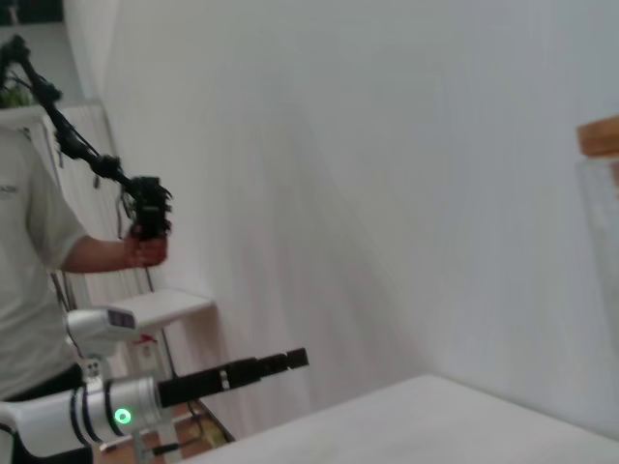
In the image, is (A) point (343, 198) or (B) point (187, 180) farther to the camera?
(B) point (187, 180)

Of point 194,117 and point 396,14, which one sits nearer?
point 396,14

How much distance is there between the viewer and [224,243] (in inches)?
70.19

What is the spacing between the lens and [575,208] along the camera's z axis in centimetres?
63.7

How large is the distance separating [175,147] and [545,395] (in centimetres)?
158.0

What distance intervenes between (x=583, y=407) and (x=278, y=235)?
840mm

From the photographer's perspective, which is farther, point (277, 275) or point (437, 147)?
point (277, 275)

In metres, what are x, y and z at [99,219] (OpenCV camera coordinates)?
(-1.128, -0.071, 3.065)

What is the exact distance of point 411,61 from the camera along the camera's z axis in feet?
2.691

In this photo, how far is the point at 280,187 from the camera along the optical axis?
1.324 meters

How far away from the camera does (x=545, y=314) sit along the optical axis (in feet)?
2.323

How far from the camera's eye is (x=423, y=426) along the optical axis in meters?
0.783

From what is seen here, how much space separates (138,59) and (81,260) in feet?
4.027

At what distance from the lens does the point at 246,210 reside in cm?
155.4

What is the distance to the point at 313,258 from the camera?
49.24 inches

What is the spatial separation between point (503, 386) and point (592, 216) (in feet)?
0.963

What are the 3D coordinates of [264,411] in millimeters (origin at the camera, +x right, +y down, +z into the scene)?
(-159, 549, 1814)

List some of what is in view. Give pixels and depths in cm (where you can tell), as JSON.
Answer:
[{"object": "small white side table", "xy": [159, 306]}, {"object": "white wall", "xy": [339, 144], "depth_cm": 104.4}, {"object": "light shirt", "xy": [33, 262], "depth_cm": 109.1}]
